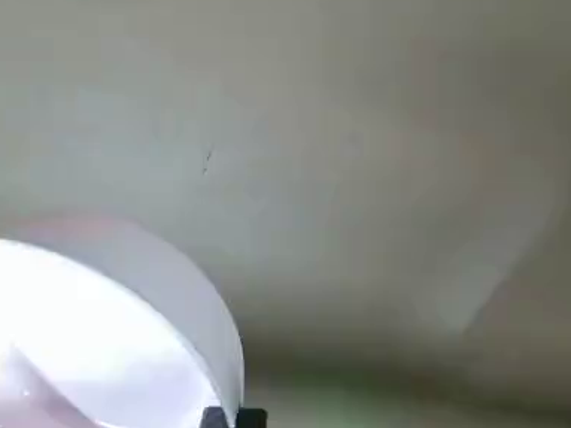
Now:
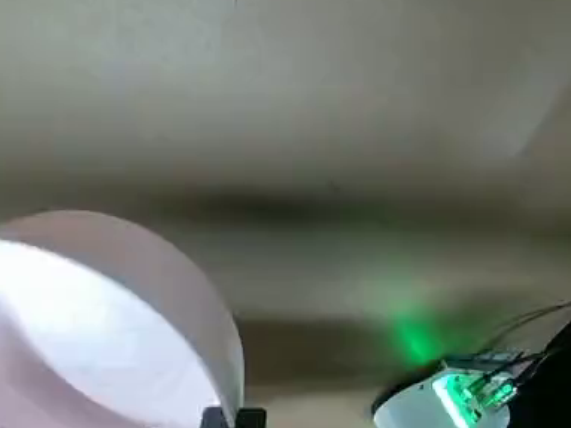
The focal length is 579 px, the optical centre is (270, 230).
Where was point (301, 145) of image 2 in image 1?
[255, 299]
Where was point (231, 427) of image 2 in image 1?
on the gripper
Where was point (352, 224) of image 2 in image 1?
[299, 379]
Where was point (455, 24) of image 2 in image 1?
[407, 208]
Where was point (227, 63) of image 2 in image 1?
[191, 218]
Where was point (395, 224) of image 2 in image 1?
[342, 383]
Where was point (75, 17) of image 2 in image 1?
[54, 163]
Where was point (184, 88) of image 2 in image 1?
hidden
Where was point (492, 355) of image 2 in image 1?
out of view
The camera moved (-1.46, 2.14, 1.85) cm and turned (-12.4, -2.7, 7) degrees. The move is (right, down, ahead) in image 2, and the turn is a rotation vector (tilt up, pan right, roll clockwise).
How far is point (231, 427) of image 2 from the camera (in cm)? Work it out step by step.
In image 1: it moves with the camera, so can't triangulate
Depth by eye ≈ 13.9 cm
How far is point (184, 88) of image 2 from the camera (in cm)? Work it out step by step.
In image 1: hidden, so can't triangulate
Depth by eye ≈ 39.9 cm
